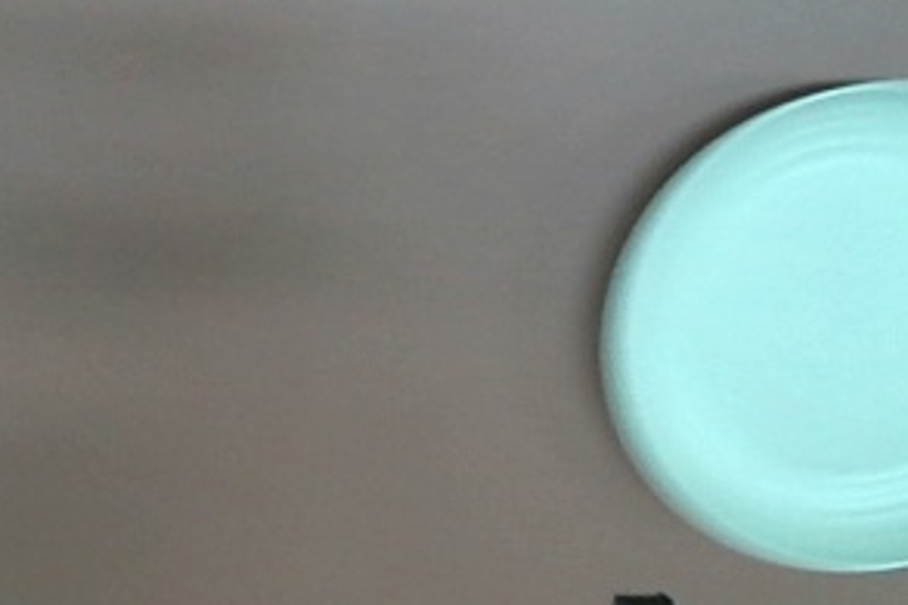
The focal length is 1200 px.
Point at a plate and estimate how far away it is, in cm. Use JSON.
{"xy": [878, 324], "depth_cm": 53.6}
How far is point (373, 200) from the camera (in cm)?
54.5
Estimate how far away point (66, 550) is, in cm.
59.6
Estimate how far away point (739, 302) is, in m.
0.538
